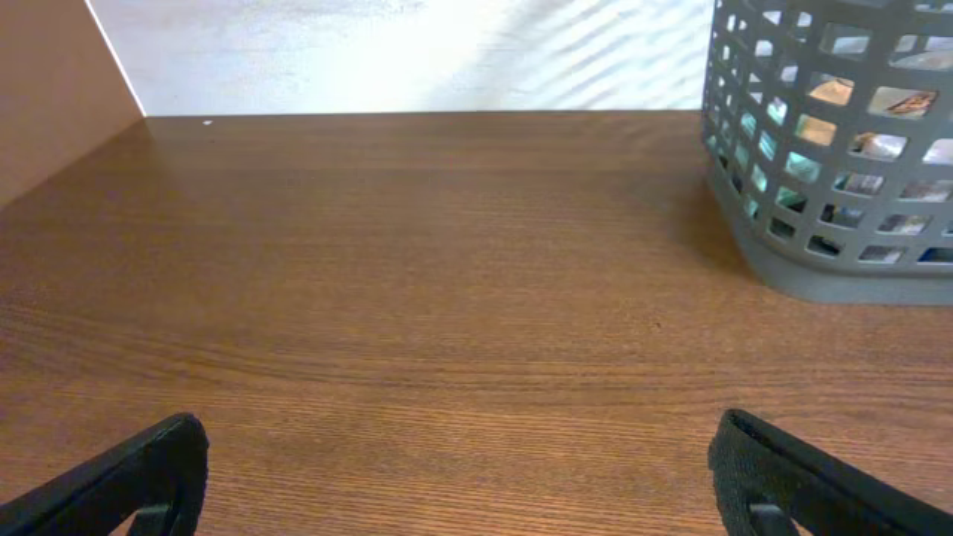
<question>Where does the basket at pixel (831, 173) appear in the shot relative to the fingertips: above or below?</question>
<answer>In the shot, the basket at pixel (831, 173) is above the fingertips.</answer>
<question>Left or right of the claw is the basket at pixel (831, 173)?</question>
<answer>Hmm, right.</answer>
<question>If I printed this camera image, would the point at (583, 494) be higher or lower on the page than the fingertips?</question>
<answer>The point at (583, 494) is lower in the camera image.</answer>
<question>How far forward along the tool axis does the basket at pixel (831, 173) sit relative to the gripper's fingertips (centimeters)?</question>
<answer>About 18.4 cm, forward only.</answer>
